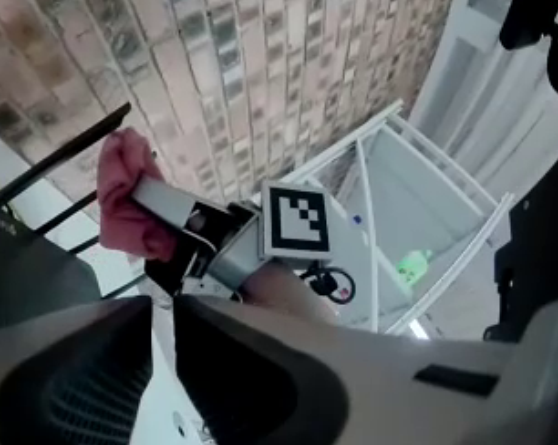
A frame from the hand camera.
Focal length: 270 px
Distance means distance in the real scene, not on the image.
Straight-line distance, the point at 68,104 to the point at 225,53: 12.8 inches.
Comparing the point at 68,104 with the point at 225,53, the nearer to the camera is the point at 68,104.
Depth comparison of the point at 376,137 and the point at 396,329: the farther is the point at 376,137.
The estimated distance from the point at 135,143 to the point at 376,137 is 48.7 inches.
